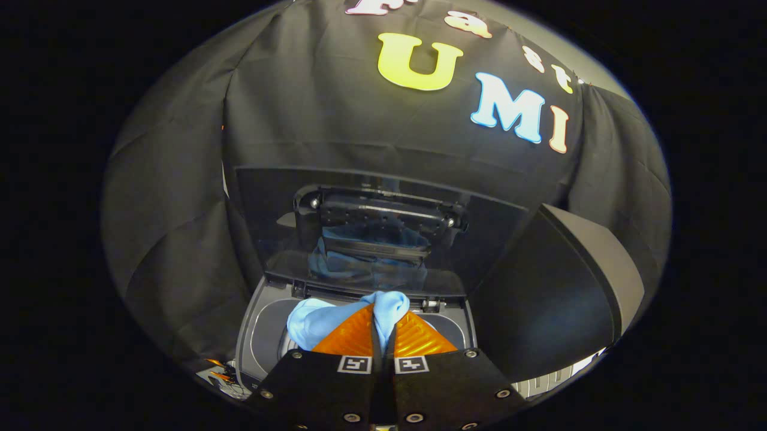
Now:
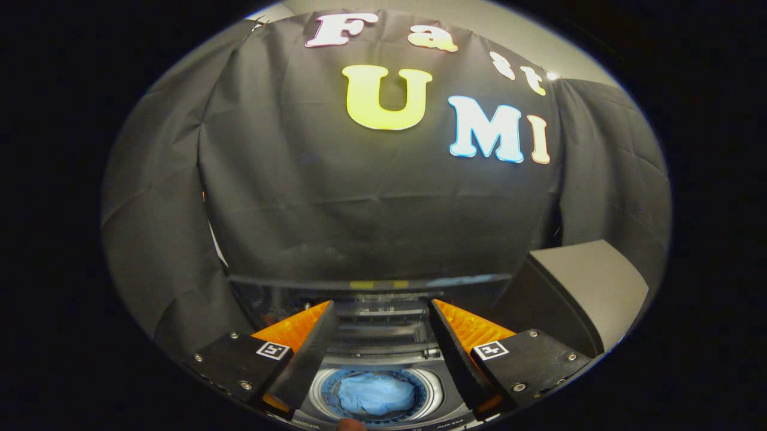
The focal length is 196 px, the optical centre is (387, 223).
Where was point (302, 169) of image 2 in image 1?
[326, 112]
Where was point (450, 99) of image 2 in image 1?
[478, 75]
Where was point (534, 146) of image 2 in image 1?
[553, 133]
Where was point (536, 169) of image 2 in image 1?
[552, 155]
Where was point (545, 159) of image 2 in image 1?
[562, 149]
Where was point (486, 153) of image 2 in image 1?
[506, 127]
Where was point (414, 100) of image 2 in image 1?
[443, 69]
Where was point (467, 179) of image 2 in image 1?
[482, 146]
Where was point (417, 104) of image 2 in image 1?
[446, 72]
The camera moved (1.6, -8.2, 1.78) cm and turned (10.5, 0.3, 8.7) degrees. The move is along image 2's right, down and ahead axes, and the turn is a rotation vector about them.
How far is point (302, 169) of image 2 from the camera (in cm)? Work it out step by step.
Same point in image 1: (326, 112)
Lens distortion: too large to triangulate
Depth ≈ 56.6 cm
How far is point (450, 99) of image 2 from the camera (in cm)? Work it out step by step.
Same point in image 1: (478, 75)
Lens distortion: too large to triangulate
Depth ≈ 57.4 cm
